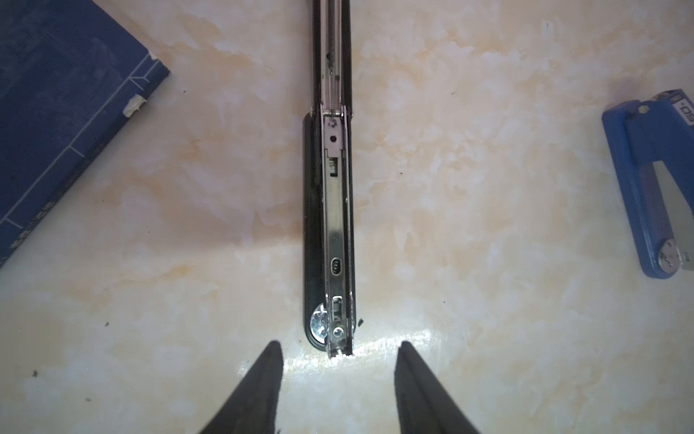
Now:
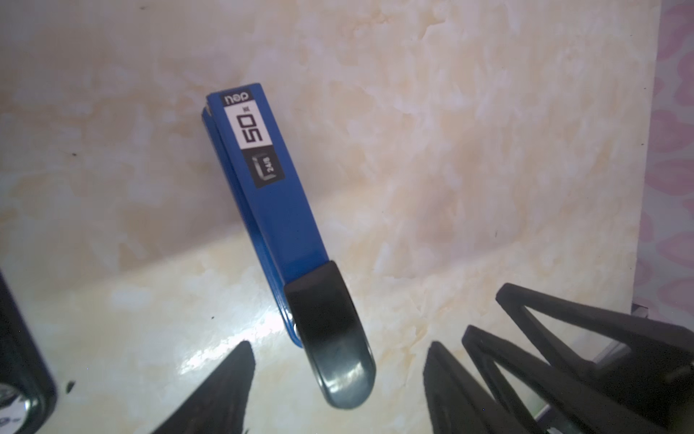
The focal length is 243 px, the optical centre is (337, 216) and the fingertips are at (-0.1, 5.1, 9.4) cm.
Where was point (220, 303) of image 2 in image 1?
[451, 292]
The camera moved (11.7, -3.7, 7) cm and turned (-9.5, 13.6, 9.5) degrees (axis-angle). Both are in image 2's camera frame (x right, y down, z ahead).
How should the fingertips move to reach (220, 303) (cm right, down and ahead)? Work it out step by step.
In image 1: (451, 292)
Lens distortion: small
With the camera's turn undone = (451, 292) rotated by (9.5, -13.6, -9.5) degrees = (391, 232)
Parallax in x = 391 − 220 = 171 px
Pixels from centre = 391 − 337 = 54 px
Depth = (focal length × move right − pixels from centre × move ahead) / parallax = (243 × 11.7 − 54 × 7) / 171 = (2843.1 − 378) / 171 = 2465.1 / 171 = 14.4 cm
Right of the camera ≈ -6.9 cm
Down from the camera ≈ 4.8 cm
Offset = (right, down, depth) − fingertips = (-6.9, 4.8, 14.4) − (-0.1, 5.1, 9.4) = (-6.8, -0.3, 5.0) cm
Between the fingers? no
